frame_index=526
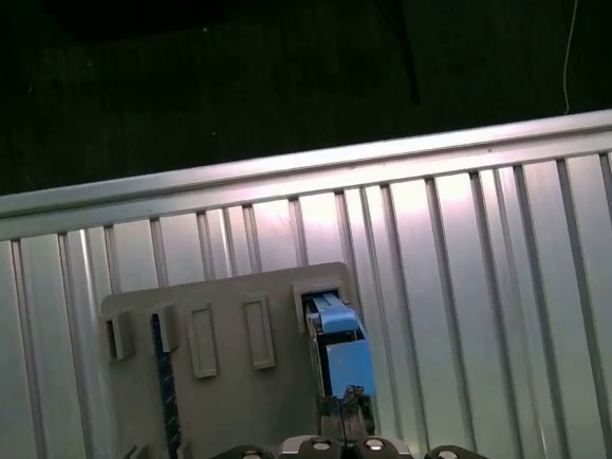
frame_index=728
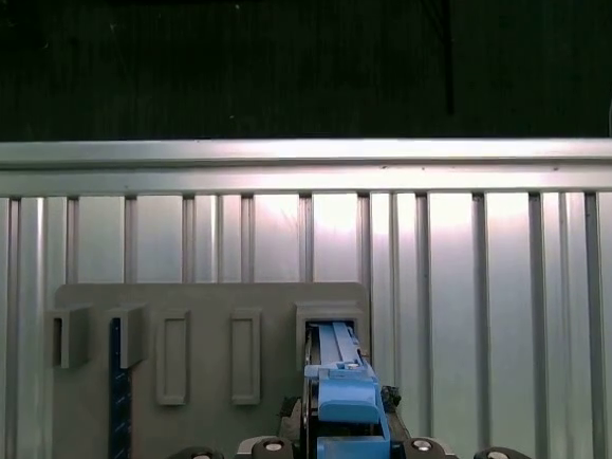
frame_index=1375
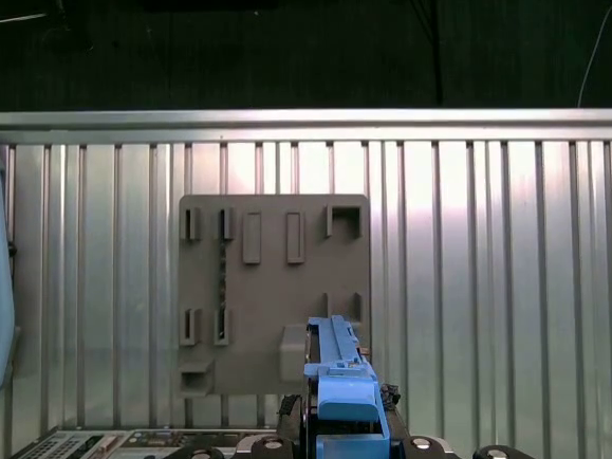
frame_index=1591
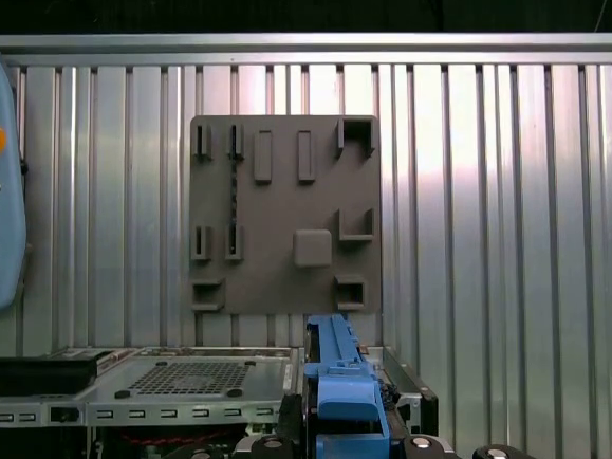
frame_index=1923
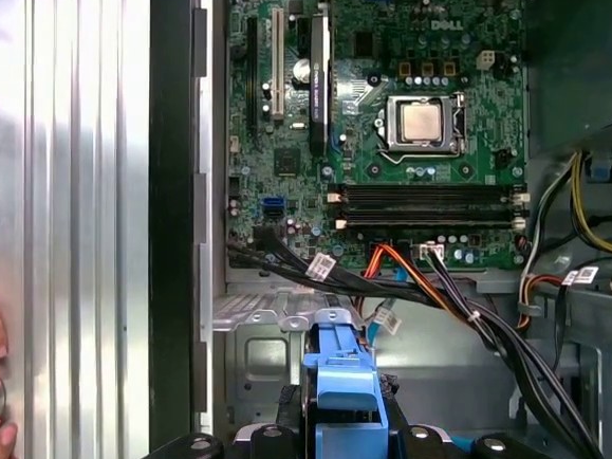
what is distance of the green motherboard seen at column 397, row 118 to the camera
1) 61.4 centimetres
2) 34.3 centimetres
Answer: 2
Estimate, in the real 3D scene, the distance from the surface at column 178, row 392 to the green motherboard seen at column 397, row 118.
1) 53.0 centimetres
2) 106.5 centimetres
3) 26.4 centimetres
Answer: 3
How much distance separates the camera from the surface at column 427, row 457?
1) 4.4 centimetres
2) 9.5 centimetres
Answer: 2
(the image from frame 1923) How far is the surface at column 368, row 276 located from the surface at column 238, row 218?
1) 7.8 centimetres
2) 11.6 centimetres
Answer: 2
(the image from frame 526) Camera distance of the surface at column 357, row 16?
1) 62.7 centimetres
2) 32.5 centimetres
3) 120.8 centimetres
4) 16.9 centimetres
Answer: 3
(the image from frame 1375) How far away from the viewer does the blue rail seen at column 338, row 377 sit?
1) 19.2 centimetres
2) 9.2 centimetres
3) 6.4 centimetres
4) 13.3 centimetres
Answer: 4
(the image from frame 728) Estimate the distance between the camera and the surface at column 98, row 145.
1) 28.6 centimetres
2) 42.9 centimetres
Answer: 1
